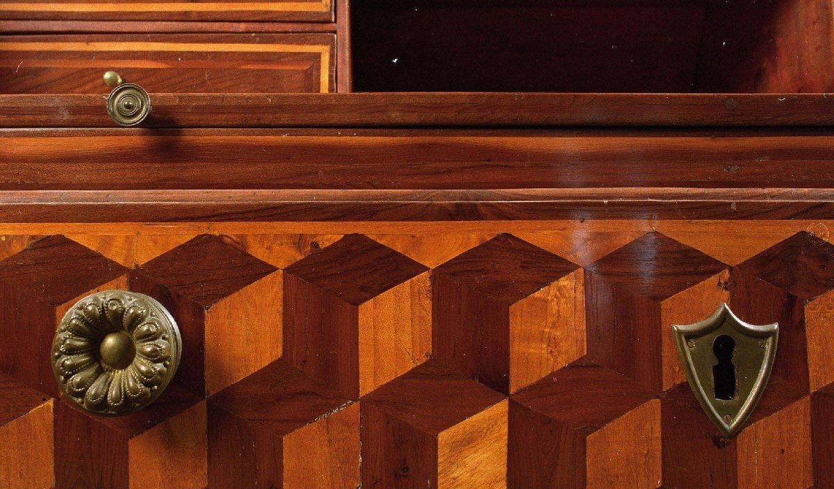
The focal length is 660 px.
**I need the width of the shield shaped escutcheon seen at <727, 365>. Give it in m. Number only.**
0.030

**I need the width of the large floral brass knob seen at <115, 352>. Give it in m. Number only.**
0.041

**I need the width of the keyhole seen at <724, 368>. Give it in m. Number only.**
0.008

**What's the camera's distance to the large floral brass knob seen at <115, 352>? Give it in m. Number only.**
0.206

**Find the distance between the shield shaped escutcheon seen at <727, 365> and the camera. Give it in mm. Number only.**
226

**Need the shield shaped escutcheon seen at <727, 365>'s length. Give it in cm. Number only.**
4.4

